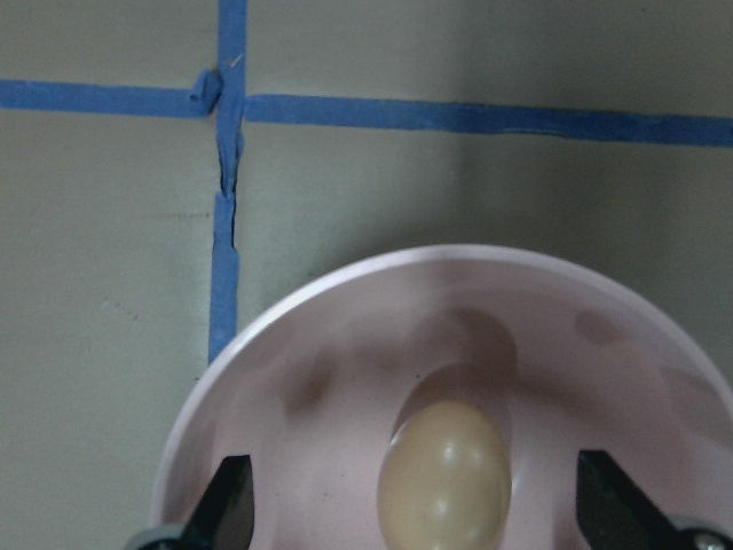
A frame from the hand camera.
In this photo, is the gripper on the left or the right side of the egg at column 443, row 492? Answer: left
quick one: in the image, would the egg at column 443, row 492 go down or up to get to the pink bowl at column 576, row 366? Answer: up
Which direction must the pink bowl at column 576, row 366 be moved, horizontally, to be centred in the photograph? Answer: left
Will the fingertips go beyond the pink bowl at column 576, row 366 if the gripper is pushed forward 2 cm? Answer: Yep.
